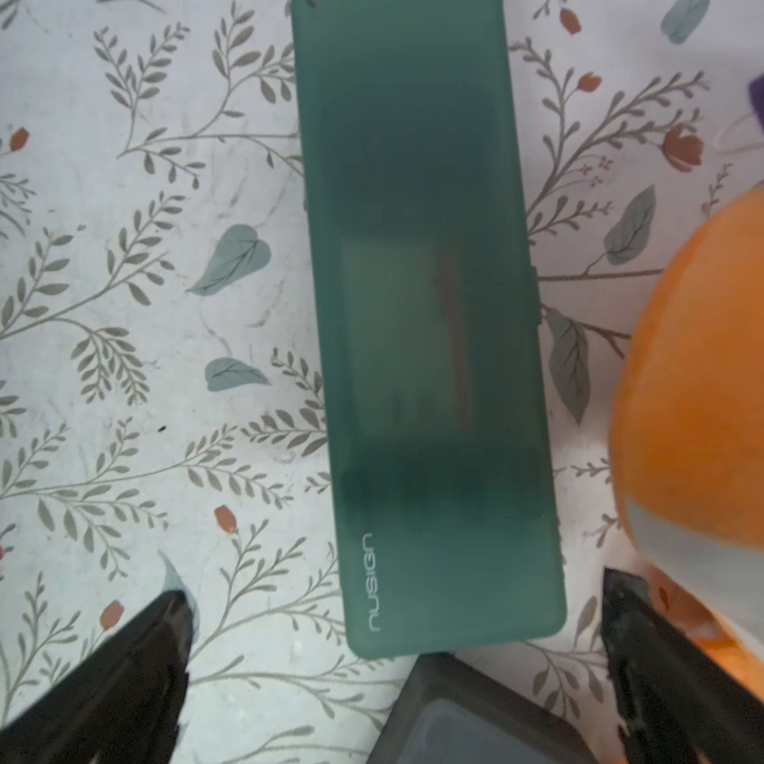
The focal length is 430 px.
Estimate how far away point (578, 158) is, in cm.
16.3
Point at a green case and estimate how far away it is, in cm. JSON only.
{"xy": [451, 571], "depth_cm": 13.2}
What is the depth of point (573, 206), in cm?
16.2
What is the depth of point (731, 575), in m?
0.09
